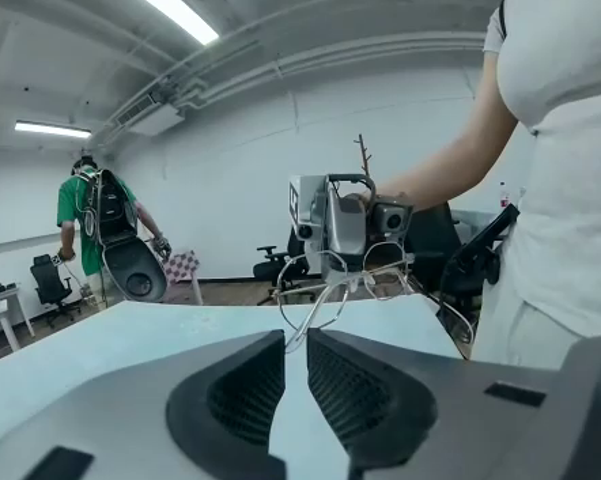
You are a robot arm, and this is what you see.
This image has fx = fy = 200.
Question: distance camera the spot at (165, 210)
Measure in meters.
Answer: 3.422 m, roughly.

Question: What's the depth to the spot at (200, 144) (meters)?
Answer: Roughly 3.044 m.

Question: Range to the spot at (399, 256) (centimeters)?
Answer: About 23.5 cm.

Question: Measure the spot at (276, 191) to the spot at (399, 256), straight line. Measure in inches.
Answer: 110.6 in

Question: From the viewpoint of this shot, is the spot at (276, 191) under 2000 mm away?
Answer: no

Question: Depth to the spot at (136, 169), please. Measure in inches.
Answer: Its depth is about 135.7 in.

